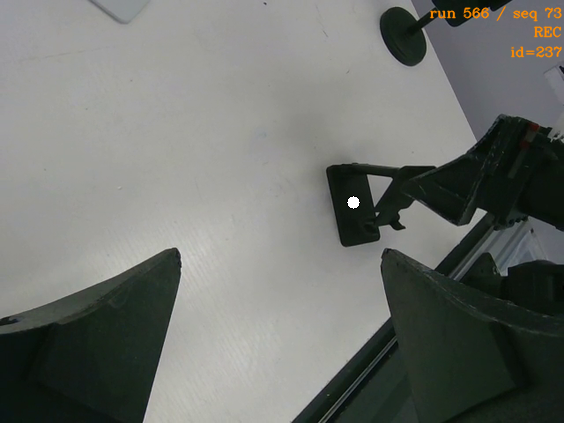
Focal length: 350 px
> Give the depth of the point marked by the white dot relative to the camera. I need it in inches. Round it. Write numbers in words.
nineteen inches
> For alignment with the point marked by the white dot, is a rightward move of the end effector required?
yes
